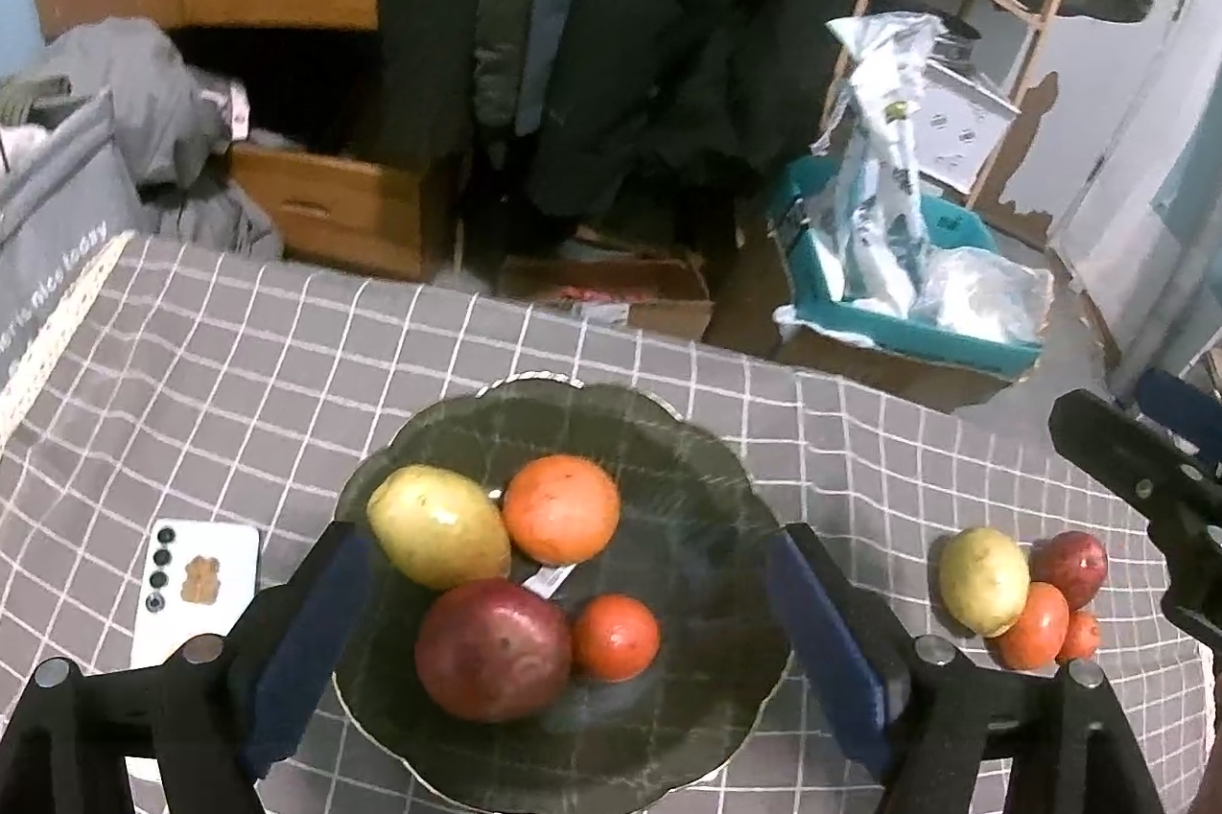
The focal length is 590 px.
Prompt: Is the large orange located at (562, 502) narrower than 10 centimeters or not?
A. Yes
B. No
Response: A

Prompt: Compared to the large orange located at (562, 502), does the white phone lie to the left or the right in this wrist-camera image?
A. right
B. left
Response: B

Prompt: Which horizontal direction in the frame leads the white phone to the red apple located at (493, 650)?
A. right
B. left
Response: A

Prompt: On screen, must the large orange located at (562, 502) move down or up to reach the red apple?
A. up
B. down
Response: B

